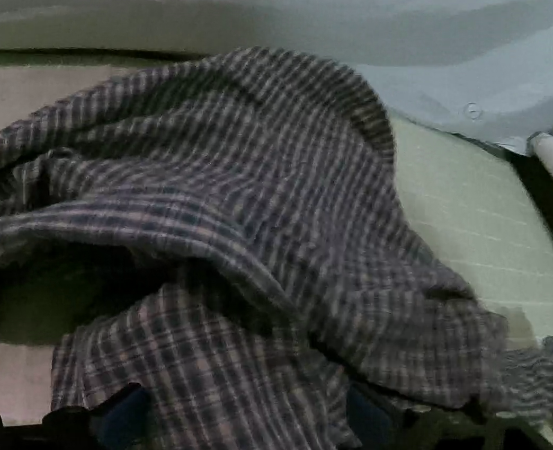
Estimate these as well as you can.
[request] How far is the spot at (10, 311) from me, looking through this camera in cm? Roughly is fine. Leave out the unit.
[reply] 19
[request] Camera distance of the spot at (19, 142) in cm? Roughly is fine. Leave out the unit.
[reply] 19
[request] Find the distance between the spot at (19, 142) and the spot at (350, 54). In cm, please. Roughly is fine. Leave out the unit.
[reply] 42
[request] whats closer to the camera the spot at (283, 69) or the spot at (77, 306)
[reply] spot at (77, 306)
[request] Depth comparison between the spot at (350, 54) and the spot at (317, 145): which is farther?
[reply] spot at (350, 54)
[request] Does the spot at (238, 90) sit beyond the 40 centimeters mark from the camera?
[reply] No
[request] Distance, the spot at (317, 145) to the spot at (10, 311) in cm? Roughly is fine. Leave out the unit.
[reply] 24
